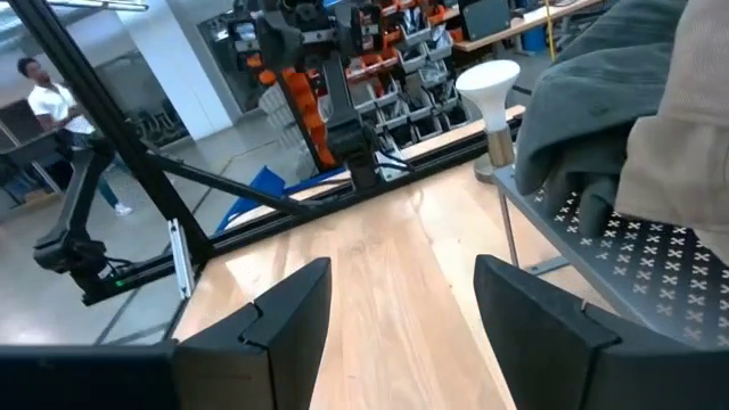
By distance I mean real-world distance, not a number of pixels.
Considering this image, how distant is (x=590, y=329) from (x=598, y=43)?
0.275 m

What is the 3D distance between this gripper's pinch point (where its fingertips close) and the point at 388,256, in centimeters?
43.9

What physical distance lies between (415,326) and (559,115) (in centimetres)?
27.6

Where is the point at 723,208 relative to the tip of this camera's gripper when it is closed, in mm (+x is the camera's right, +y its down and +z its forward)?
(144, -18, 47)

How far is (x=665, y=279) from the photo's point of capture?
196 mm

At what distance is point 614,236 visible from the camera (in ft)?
0.772

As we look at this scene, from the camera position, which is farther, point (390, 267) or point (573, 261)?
point (390, 267)

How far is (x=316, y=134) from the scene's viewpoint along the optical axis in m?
2.888

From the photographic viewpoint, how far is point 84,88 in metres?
0.589

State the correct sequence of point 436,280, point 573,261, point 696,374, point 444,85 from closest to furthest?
point 696,374
point 573,261
point 436,280
point 444,85

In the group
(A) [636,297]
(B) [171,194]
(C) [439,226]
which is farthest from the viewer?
(B) [171,194]

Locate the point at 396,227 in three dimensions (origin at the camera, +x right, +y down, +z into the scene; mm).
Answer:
(52, 31, 605)

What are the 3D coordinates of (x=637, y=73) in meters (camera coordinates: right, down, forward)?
(0.164, -0.081, 0.219)

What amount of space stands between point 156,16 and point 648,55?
5.919 meters

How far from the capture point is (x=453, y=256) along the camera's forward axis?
1.611 ft

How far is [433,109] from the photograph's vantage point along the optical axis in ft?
7.848

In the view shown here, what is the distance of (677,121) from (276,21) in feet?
1.197

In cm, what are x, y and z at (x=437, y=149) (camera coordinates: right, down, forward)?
(15.1, -12.2, 76.7)

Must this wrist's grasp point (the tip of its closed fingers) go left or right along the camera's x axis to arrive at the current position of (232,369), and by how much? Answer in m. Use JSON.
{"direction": "left", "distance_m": 0.027}

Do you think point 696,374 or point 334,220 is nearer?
point 696,374

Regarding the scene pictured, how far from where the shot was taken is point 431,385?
347 mm

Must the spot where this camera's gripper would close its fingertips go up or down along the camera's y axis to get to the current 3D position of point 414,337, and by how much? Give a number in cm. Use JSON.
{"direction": "down", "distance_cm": 12.3}

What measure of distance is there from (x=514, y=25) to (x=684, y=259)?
2344 mm

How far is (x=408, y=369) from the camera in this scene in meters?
0.372

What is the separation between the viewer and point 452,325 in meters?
0.398

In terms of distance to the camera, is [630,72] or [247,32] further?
[247,32]

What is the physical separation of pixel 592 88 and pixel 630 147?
0.165 ft
